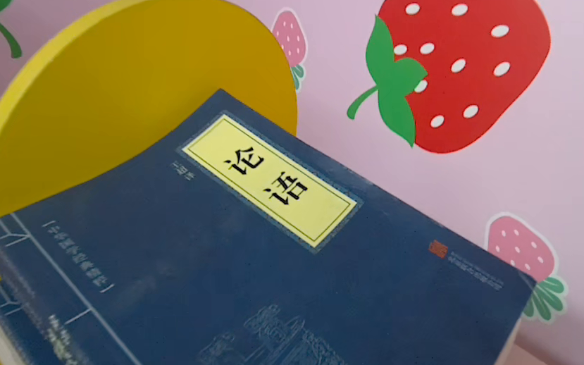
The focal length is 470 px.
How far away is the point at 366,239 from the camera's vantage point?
0.204m

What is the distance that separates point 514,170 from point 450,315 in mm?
304

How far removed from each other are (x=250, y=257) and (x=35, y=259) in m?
0.084

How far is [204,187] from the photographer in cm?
22.6

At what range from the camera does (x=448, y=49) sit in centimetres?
45.6

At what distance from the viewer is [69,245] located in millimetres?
201

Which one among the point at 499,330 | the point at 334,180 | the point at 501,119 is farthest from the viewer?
the point at 501,119

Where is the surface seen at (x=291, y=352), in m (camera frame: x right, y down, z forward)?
(0.000, 0.055, 0.170)

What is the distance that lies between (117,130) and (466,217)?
1.195 ft

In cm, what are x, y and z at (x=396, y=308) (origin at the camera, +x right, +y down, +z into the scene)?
(4.0, 4.4, 18.1)

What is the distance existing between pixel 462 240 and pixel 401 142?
12.60 inches

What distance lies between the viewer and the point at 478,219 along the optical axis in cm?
47.0

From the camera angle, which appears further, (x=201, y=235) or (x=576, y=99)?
(x=576, y=99)

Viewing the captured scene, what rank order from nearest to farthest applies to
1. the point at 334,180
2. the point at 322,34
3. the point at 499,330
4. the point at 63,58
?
the point at 499,330 → the point at 63,58 → the point at 334,180 → the point at 322,34

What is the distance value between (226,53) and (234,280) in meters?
0.126

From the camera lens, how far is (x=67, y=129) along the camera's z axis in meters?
0.215

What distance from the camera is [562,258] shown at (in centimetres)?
42.3

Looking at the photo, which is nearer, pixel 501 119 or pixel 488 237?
pixel 501 119

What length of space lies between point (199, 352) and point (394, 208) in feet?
0.329

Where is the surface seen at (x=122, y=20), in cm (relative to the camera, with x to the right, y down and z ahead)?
(-7.5, -6.9, 21.2)

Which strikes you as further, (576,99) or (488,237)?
(488,237)

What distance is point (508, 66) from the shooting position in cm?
42.1

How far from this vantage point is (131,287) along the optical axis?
18.8 cm
